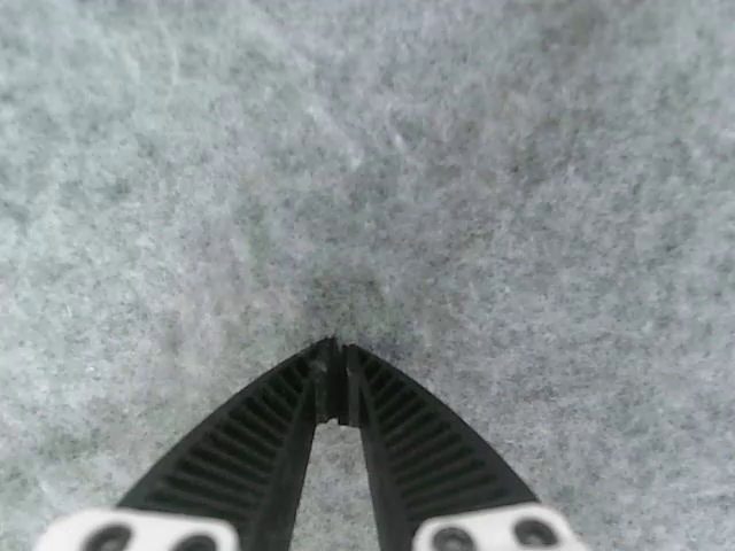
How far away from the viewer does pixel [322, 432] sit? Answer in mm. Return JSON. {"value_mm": 129}
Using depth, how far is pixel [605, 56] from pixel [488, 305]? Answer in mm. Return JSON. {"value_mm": 59}
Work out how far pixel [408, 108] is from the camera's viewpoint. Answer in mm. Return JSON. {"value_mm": 112}
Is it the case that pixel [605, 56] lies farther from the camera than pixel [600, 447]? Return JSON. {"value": false}
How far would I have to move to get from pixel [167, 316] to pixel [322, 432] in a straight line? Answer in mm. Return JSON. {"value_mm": 47}
